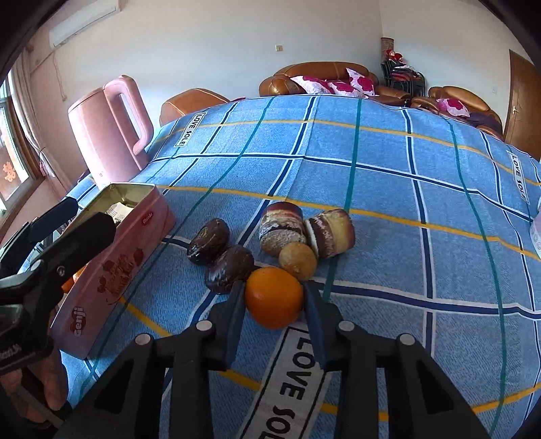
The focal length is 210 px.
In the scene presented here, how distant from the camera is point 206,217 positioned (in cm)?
20.5

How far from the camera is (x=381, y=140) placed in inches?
9.25

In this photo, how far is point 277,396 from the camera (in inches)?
3.56

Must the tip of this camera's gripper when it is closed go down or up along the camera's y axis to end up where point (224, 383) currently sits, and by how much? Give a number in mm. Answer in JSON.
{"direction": "down", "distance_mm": 54}

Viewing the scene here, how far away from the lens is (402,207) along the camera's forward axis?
6.79 inches

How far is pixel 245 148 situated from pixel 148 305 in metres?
0.243

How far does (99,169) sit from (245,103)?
32.3cm

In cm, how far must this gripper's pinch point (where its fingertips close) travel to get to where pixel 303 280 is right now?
2.0

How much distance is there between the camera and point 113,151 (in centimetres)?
29.3

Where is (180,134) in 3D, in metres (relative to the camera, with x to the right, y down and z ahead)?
(-0.191, -0.204, 0.366)

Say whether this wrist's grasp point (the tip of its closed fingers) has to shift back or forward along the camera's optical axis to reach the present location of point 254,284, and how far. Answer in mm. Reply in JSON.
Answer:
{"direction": "back", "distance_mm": 18}

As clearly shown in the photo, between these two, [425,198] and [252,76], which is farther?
[252,76]

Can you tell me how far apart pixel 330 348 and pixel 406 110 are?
1.165 feet

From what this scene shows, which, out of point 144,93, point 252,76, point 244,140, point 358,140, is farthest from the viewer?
point 252,76

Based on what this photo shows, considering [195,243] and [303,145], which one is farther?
[303,145]

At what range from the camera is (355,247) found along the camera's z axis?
153 mm

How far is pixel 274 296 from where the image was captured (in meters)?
0.105

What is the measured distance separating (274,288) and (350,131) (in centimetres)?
24.9

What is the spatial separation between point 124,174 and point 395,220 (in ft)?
1.497

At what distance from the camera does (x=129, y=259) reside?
16.0 cm

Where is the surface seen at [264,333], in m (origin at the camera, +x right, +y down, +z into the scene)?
(-0.005, 0.063, 0.119)

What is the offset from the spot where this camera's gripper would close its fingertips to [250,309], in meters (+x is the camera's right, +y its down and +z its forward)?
(-0.013, 0.006, -0.021)

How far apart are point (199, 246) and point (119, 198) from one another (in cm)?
22.6

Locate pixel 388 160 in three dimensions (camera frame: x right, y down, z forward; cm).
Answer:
(14.4, -8.9, 21.8)

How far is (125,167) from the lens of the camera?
32.6 cm

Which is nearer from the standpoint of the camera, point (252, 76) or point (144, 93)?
point (144, 93)

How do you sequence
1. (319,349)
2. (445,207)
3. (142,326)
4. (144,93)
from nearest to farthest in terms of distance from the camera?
(319,349)
(142,326)
(445,207)
(144,93)
